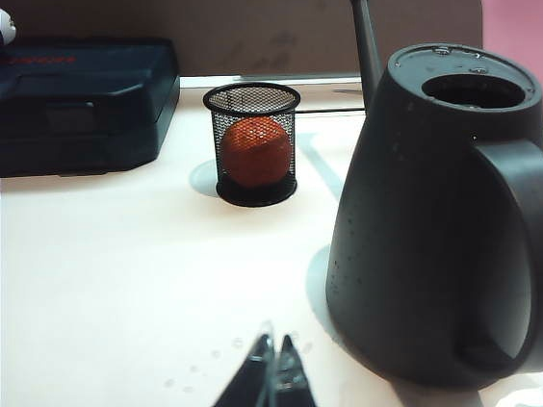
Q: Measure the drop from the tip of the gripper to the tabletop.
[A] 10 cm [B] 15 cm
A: B
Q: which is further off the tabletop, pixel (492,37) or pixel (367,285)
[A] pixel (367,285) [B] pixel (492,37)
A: B
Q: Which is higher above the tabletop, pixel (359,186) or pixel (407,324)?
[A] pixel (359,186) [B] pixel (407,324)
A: A
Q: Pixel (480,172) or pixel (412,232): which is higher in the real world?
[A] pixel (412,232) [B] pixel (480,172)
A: B
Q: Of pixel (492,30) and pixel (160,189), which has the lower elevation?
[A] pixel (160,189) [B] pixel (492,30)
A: A
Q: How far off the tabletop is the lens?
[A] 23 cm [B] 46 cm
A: A
